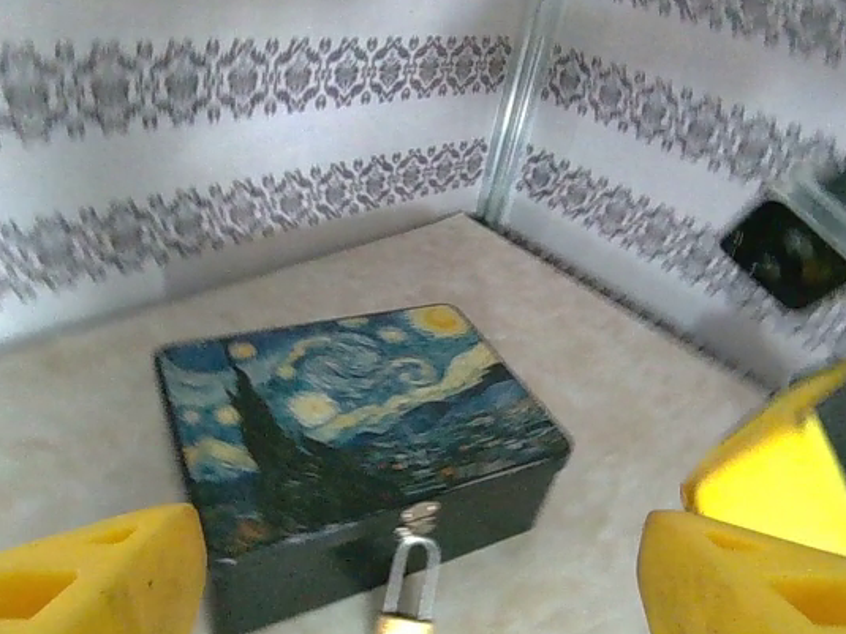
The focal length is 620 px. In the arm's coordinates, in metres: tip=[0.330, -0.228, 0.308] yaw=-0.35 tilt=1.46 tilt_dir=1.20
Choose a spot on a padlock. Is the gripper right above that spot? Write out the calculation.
Padlock: pixel (404, 623)
Spot straight below the gripper: below the image
Error right in the image ≈ 0.048 m
Error up in the image ≈ 0.146 m
Image right, in the arm's axes = (cos(yaw), sin(yaw)) = (cos(-0.35), sin(-0.35)) = (0.939, -0.343)
Image up, in the arm's axes = (-sin(yaw), cos(yaw)) = (0.343, 0.939)
Move = error right × image right + error up × image up = 0.048 × (0.939, -0.343) + 0.146 × (0.343, 0.939) = (0.095, 0.121) m
Target = tip + move = (0.330, -0.228) + (0.095, 0.121) = (0.425, -0.107) m
Distance to move = √(0.095² + 0.121²) = 0.154 m
Lined up (within 0.02 m)? 0.154 ≥ 0.02, so no
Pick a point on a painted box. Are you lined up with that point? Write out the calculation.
Painted box: pixel (366, 403)
Spot straight below the gripper: below the image
Error right in the image ≈ 0.006 m
Error up in the image ≈ 0.258 m
Image right, in the arm's axes = (cos(yaw), sin(yaw)) = (cos(-0.35), sin(-0.35)) = (0.939, -0.343)
Image up, in the arm's axes = (-sin(yaw), cos(yaw)) = (0.343, 0.939)
Move = error right × image right + error up × image up = 0.006 × (0.939, -0.343) + 0.258 × (0.343, 0.939) = (0.094, 0.240) m
Target = tip + move = (0.330, -0.228) + (0.094, 0.240) = (0.424, 0.012) m
Distance to move = √(0.094² + 0.240²) = 0.258 m
Lined up (within 0.02 m)? 0.258 ≥ 0.02, so no
